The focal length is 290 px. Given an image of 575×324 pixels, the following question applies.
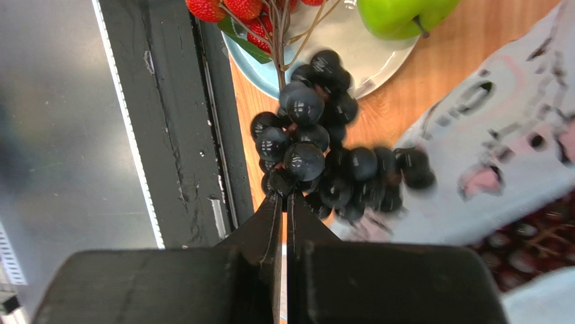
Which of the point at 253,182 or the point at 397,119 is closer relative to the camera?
the point at 397,119

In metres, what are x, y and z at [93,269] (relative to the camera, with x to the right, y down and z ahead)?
(-0.022, 0.012, 0.033)

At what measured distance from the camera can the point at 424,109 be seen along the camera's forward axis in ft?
0.976

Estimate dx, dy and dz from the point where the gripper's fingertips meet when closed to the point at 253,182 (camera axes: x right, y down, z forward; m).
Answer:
(-0.038, 0.010, 0.225)

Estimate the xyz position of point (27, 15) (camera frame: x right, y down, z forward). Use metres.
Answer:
(-0.342, -0.194, 0.383)

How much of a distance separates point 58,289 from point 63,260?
631mm

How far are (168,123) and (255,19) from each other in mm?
188

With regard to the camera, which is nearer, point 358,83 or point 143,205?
point 358,83

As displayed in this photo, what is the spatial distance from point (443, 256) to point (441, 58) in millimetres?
303

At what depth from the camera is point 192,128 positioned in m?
0.372

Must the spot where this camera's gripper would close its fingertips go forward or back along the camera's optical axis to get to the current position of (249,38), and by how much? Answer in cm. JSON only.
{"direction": "forward", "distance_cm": 12.5}

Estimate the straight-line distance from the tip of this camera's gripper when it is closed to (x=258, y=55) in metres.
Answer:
0.187

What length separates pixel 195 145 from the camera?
377mm

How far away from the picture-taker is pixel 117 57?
36.6 centimetres

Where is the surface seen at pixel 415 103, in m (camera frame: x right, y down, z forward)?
(0.136, -0.060, 0.299)

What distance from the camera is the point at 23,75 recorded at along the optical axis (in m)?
0.415

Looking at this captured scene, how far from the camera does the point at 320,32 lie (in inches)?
11.72

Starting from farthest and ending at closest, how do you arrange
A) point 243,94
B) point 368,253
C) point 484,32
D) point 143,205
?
point 143,205 > point 243,94 > point 484,32 > point 368,253

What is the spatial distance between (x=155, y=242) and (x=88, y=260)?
46.1cm

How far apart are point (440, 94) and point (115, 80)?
0.391 meters

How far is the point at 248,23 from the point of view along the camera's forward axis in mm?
263

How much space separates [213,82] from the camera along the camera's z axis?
356 mm

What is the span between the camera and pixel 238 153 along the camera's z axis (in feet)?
1.218

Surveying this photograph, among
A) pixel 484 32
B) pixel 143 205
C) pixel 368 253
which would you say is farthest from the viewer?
pixel 143 205

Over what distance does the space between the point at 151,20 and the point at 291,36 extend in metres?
0.173

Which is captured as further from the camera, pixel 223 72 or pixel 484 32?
pixel 223 72

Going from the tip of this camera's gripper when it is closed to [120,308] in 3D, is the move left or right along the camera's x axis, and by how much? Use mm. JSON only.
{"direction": "left", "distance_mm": 17}
